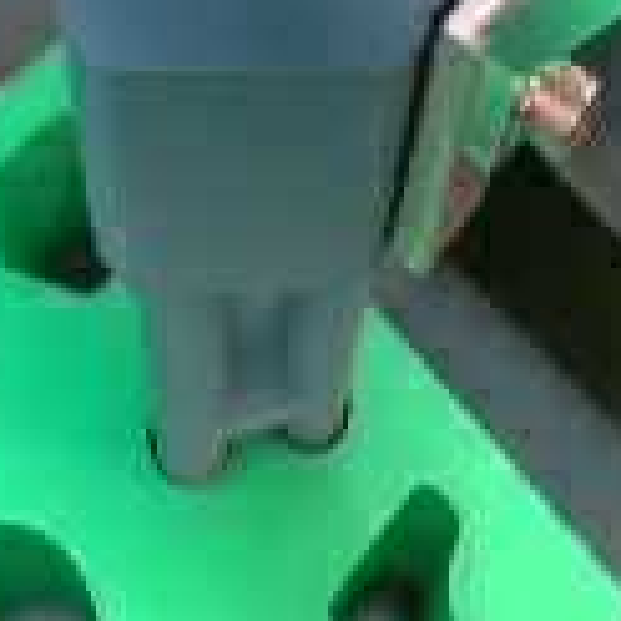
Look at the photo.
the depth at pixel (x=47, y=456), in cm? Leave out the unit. 19.8
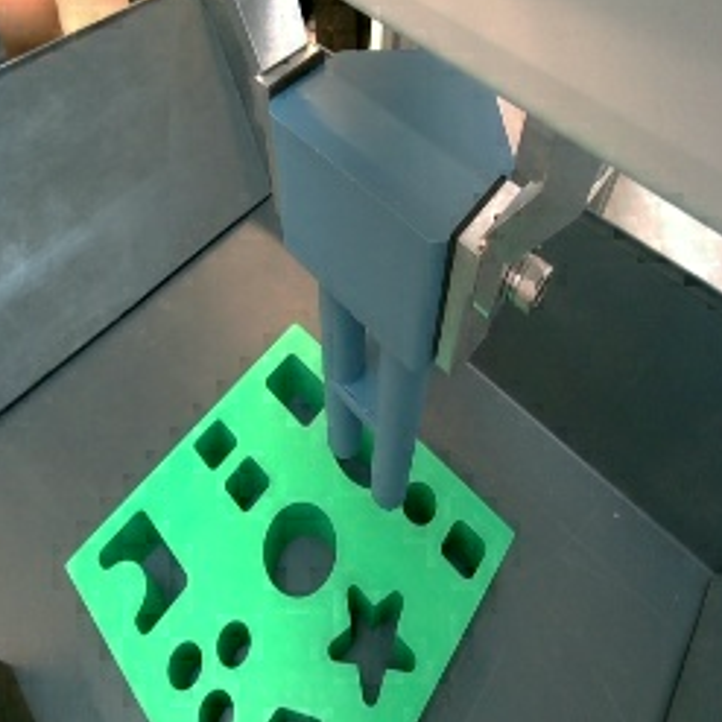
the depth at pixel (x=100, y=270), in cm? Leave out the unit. 46.9
